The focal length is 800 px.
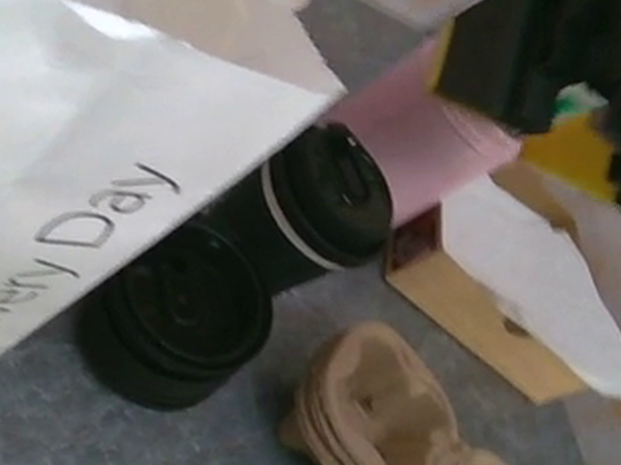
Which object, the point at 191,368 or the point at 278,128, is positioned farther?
the point at 191,368

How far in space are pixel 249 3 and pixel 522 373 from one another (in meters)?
0.591

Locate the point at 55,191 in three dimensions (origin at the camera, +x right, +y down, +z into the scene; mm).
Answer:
(-59, -10, 180)

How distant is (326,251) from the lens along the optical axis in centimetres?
43.6

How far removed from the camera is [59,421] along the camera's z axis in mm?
391

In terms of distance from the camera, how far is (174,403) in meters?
0.411

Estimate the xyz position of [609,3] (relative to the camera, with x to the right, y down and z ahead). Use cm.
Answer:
(11.6, -9.0, 33.2)

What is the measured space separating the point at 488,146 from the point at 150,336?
292 millimetres

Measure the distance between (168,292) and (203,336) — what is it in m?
0.029

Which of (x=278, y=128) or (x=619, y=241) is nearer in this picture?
(x=278, y=128)

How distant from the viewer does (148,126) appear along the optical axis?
168mm

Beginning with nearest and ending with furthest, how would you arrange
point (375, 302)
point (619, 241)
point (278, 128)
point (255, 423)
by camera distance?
point (278, 128)
point (255, 423)
point (375, 302)
point (619, 241)

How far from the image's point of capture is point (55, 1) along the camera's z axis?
0.407 ft

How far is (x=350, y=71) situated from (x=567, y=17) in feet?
1.565

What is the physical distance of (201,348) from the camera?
0.398m

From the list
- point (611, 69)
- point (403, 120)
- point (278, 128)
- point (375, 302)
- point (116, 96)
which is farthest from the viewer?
point (375, 302)

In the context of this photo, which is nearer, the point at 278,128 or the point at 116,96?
the point at 116,96

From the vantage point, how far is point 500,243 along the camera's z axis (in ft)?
2.529

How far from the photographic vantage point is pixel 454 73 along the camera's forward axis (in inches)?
13.82

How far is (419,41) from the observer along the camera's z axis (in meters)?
0.939

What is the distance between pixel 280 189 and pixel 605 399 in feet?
1.782

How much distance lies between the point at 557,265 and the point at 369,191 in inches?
15.66

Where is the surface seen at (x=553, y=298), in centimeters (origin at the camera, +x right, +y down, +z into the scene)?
(21.4, 5.9, 74.5)
